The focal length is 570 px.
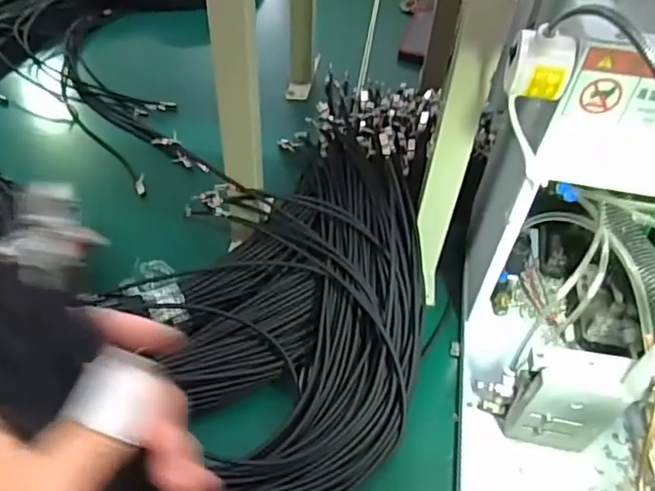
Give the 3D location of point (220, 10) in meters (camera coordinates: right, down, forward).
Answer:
(-0.079, -0.171, 0.429)

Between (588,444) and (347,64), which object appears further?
(347,64)

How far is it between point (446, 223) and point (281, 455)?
261 mm

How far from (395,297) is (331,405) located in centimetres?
11.6

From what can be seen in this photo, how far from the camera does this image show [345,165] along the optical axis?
60.9cm

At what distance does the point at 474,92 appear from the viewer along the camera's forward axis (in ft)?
1.474

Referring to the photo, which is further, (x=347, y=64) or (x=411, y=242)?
(x=347, y=64)

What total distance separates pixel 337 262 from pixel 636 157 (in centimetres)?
24.2

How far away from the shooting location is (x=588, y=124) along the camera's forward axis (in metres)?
0.386

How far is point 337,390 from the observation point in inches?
18.17

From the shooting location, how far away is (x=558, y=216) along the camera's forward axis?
0.464 meters

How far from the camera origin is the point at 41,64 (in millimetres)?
837

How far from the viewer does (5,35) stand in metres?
0.832

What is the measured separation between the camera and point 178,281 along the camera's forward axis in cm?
50.5

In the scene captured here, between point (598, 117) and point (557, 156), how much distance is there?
0.035 metres

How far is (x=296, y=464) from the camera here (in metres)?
0.414

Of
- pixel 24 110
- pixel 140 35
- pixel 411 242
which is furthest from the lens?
pixel 140 35

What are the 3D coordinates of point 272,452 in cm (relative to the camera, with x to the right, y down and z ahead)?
(-4.1, 15.5, 41.6)

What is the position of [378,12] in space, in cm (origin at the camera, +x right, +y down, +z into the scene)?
(8.1, -38.0, 97.6)

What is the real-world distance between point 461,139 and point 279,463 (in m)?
0.292

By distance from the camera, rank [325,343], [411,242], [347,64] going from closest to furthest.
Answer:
[325,343] < [411,242] < [347,64]

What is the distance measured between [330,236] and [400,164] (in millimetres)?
106

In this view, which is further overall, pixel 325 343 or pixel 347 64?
pixel 347 64
